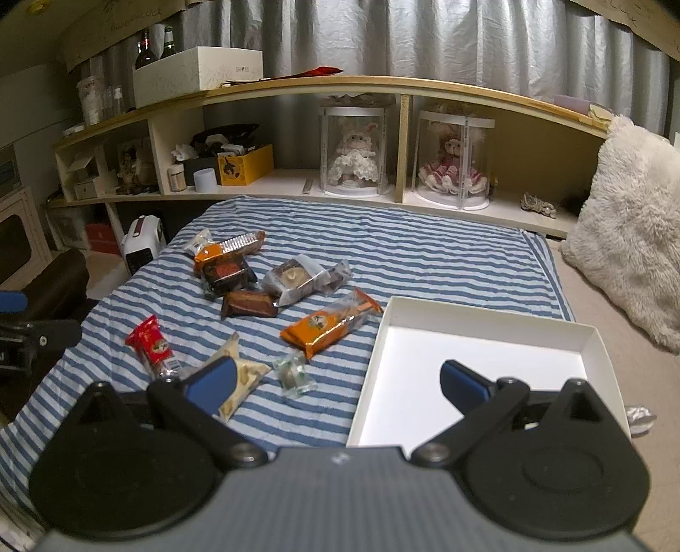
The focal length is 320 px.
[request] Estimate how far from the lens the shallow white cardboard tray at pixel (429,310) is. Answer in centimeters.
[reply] 41.7 centimeters.
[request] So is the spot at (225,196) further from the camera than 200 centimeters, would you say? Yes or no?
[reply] No.
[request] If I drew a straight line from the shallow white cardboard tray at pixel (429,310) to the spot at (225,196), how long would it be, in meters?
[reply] 0.643 meters.
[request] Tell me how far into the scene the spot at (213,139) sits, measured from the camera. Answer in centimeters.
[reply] 84.0 centimeters.
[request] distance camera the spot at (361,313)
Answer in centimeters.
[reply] 42.8 centimeters.
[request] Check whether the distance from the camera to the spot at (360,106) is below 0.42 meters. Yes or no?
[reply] No.
